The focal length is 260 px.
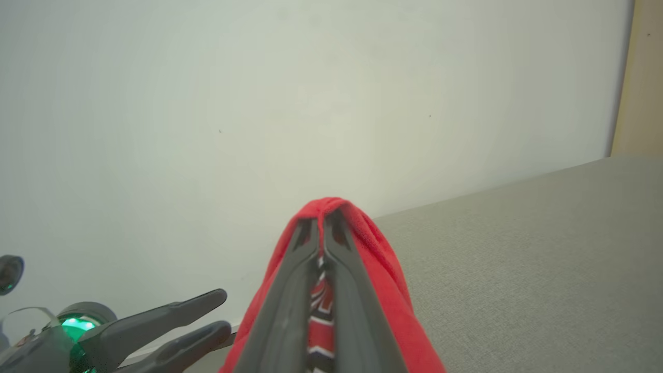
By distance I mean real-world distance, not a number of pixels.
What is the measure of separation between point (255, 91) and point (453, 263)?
50.9 centimetres

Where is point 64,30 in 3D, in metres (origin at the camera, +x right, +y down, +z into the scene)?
(-0.492, -0.324, 0.427)

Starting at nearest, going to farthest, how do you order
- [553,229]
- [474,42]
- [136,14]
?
[553,229] < [136,14] < [474,42]

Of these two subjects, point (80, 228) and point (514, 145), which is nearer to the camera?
point (80, 228)

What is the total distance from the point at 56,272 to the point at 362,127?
78.6 centimetres

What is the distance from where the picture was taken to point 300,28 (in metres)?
0.527

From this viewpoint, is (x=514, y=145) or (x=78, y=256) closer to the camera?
(x=78, y=256)

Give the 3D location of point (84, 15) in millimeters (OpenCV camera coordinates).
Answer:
(-456, -351, 430)

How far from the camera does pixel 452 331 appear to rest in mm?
277

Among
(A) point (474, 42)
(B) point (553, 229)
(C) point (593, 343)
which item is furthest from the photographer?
(A) point (474, 42)

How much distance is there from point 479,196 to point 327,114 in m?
0.383

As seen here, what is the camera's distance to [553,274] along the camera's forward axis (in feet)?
0.972

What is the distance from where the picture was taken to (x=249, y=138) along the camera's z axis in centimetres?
57.0

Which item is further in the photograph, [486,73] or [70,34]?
[486,73]

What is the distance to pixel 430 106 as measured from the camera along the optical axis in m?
0.649

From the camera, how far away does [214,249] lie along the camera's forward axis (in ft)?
2.049

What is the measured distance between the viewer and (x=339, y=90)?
0.587 metres

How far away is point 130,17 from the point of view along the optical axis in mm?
450

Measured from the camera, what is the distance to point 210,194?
22.91 inches

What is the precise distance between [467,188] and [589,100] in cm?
51.5

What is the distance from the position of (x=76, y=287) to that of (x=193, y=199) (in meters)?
0.346

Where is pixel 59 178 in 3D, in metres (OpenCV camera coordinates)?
(-0.561, -0.056, 0.492)

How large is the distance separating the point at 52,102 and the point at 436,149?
0.861 meters
